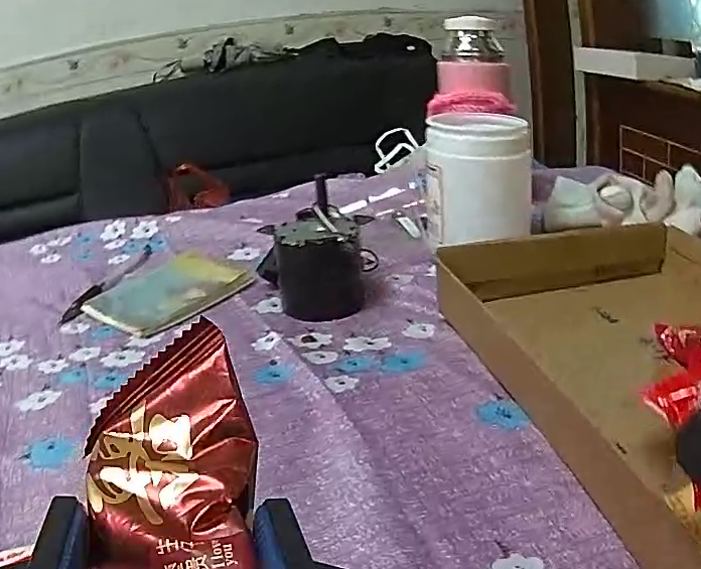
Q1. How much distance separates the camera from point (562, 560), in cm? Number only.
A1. 21.2

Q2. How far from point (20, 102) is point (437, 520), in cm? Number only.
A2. 161.8

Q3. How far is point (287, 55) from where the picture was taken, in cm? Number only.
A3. 157.0

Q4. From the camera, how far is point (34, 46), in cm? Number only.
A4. 141.4

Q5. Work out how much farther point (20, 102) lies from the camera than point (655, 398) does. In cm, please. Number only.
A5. 120.8

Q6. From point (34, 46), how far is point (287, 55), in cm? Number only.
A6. 67.6

